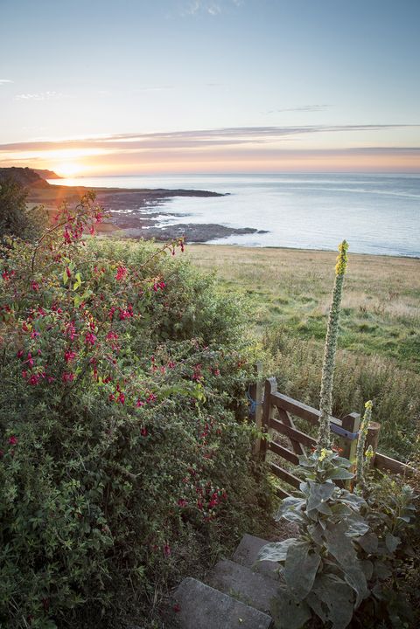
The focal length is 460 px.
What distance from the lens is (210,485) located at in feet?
15.5

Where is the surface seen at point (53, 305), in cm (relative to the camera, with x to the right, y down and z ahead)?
(-130, -8, 382)

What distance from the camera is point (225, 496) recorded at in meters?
4.75

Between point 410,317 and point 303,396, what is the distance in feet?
39.1

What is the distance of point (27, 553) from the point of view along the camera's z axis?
2.71m

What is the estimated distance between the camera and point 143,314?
5.57 m

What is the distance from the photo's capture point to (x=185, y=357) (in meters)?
5.93

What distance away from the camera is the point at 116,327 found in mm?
4398

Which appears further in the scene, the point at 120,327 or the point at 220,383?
the point at 220,383

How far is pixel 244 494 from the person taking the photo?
5480mm

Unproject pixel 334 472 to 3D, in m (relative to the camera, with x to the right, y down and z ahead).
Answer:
(0.90, 1.14, 3.30)

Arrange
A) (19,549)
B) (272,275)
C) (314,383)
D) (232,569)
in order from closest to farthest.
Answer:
(19,549)
(232,569)
(314,383)
(272,275)

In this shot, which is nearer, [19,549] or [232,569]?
[19,549]

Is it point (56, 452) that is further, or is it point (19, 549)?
point (56, 452)

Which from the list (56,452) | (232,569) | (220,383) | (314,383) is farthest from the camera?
(314,383)

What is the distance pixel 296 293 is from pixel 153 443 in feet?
67.4

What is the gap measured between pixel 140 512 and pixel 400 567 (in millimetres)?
1937

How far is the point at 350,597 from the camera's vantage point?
3.15 m

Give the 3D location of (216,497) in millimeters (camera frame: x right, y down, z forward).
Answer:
(66, 1841, 4605)

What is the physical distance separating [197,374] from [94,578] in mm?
1836

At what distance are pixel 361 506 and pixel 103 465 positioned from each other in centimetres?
196

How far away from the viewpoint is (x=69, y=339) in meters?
3.26

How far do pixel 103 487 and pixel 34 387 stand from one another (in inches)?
32.5
